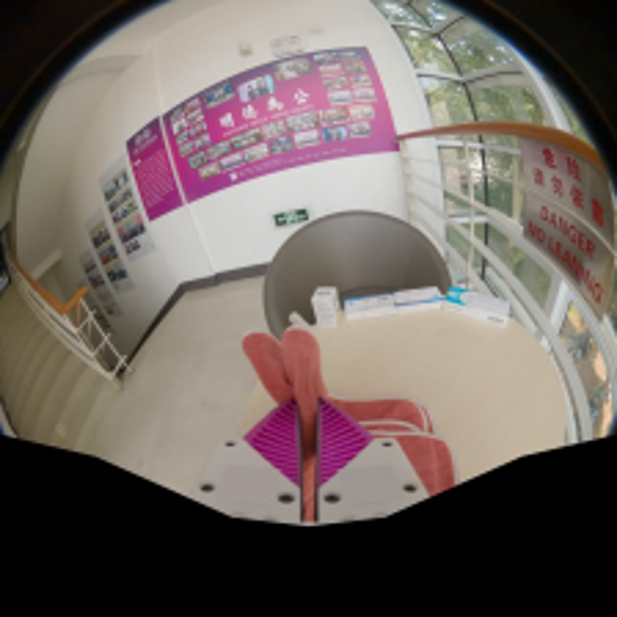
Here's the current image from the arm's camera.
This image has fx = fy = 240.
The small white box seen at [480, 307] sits 16.0 inches from the camera.
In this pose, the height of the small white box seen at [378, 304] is 0.9 inches.
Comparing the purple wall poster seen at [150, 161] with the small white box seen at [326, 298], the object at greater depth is the purple wall poster.
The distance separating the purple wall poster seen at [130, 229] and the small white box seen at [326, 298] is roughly 131.0 inches.
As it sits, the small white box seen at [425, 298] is 0.9 inches tall.
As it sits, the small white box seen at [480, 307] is 1.0 inches tall.
